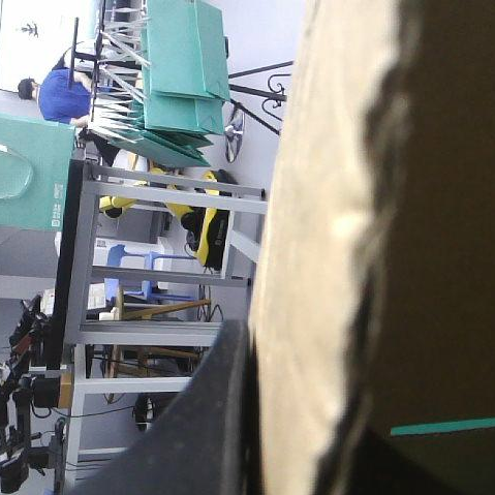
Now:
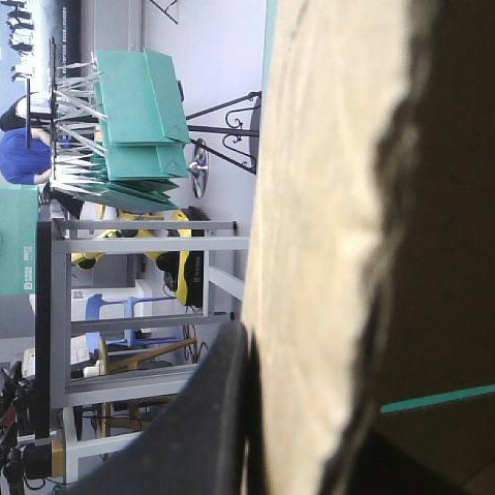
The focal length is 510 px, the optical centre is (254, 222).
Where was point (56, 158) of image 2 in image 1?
[95, 100]
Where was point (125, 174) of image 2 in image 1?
[162, 124]
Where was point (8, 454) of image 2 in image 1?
[19, 380]
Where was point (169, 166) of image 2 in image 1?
[206, 122]
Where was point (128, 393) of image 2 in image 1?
[140, 339]
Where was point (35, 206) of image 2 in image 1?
[70, 146]
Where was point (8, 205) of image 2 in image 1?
[44, 141]
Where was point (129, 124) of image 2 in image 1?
[171, 74]
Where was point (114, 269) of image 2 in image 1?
[138, 224]
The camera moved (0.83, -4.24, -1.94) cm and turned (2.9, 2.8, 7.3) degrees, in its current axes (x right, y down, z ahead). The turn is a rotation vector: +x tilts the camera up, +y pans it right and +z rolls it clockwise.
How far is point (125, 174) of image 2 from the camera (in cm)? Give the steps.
Match in image 1: (162, 124)
Lens distortion: small
Corrected for the turn = (162, 124) rotated by (-2.9, -2.8, -7.3) degrees = (127, 164)
Shift in y = 164 − 174 = -10 px
Pixels from centre = 164 − 222 = -58 px
Depth = (focal length × move down − pixels from centre × move ahead) ÷ shift = (510 × (-4.24) − (-58) × (-1.94)) ÷ (-10) = (-2162.4 − 112.52) ÷ (-10) = -2274.92 ÷ (-10) = 227.5 cm
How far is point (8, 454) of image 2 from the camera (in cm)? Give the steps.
Match in image 1: (19, 380)
Lens distortion: small
Corrected for the turn = (19, 380) rotated by (-2.9, -2.8, -7.3) degrees = (8, 445)
Shift in y = 445 − 454 = -9 px, too small to triangulate
Depth ≈ 214.5 cm
